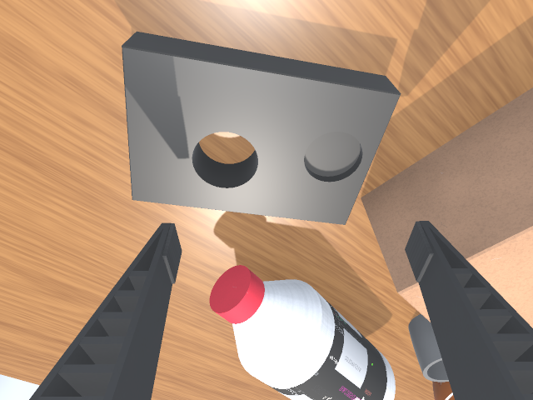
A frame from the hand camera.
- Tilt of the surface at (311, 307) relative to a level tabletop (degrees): 85°
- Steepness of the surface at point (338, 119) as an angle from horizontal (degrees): 0°
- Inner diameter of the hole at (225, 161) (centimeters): 3.0 centimeters
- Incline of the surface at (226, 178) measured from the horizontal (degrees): 90°
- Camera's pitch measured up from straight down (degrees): 38°
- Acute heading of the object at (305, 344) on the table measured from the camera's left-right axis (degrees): 54°
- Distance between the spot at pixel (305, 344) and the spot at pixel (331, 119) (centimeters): 12.4 centimeters
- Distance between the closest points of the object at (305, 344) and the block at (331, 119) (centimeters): 3.7 centimeters
